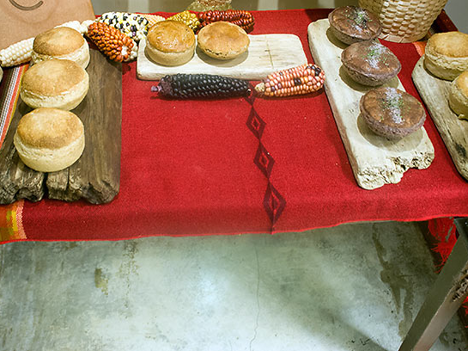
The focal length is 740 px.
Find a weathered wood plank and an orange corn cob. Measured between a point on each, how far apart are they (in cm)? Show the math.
Weathered wood plank: at (352, 126), depth ≈ 138.9 cm
Orange corn cob: at (292, 81), depth ≈ 147.7 cm
Difference across the image ≈ 13.6 cm
Depth difference = 147.7 - 138.9 = 8.8 cm
Straight-line distance = √(difference across the image² + depth difference²) = √(13.6² + 8.8²) = 16.2 cm
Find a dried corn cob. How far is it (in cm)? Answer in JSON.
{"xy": [201, 86], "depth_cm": 145.7}
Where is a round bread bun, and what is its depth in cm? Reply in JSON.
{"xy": [50, 139], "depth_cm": 125.0}
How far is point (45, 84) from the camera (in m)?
1.340
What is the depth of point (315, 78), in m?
1.478
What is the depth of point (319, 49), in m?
1.560
